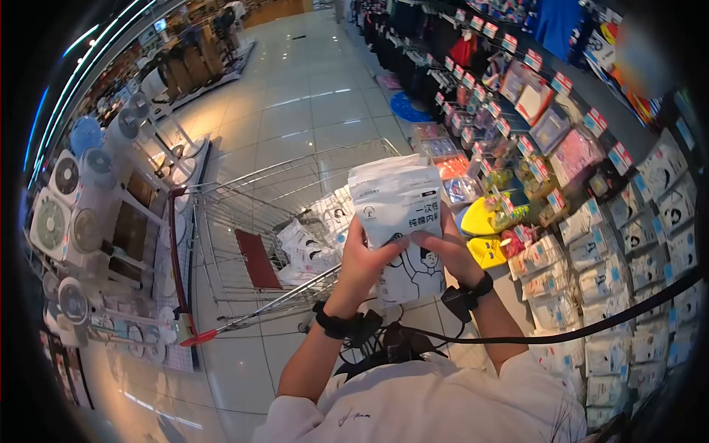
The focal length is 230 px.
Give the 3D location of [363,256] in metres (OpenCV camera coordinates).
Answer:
(-0.005, 0.043, 0.314)

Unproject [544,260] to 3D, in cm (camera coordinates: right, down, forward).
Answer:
(78.9, 15.4, 77.2)

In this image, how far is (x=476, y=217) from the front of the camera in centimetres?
127.9

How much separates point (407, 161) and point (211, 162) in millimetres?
2233

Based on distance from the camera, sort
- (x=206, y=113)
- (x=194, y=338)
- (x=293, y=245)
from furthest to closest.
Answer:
1. (x=206, y=113)
2. (x=293, y=245)
3. (x=194, y=338)

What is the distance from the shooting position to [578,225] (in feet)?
1.877

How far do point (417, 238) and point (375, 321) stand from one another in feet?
0.486

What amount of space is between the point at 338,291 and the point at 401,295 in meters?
0.099

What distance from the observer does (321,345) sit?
0.310m

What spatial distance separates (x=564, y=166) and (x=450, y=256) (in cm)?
74.4

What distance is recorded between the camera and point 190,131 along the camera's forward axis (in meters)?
2.068

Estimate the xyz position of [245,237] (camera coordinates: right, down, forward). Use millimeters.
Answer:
(-498, 48, 839)

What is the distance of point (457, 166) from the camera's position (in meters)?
1.549

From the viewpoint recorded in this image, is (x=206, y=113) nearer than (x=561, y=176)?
No

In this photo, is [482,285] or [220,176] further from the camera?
[220,176]

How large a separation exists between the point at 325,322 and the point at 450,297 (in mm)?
194

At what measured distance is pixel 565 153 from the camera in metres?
0.571

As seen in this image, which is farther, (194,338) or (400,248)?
(194,338)

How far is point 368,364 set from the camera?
0.435 m

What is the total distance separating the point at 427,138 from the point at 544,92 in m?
1.060

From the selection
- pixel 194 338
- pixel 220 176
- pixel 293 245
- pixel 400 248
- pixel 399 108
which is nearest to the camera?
pixel 400 248

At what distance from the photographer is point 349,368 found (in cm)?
44.1

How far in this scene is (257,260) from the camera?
810 mm
